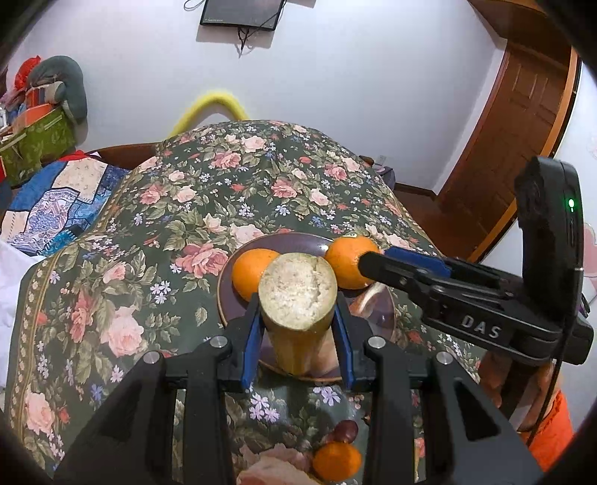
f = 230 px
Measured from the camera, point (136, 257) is 19.6 centimeters away.
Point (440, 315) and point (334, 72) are 147.7 centimeters apart.
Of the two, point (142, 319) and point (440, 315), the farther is point (142, 319).
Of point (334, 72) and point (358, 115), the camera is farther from point (358, 115).
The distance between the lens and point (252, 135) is 48.8 centimeters.
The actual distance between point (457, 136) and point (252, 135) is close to 213.6 centimeters.
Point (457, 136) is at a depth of 165.0 centimeters.
